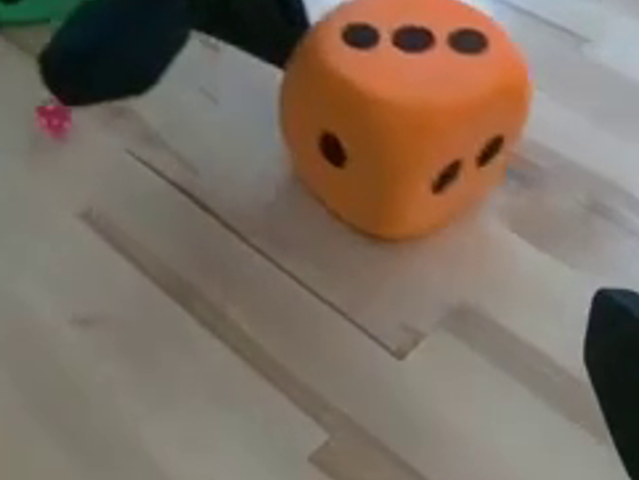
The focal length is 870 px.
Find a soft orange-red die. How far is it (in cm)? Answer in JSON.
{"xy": [406, 91], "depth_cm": 33.5}
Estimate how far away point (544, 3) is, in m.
0.50
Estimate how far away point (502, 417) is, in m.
0.33
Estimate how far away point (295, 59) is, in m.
0.37
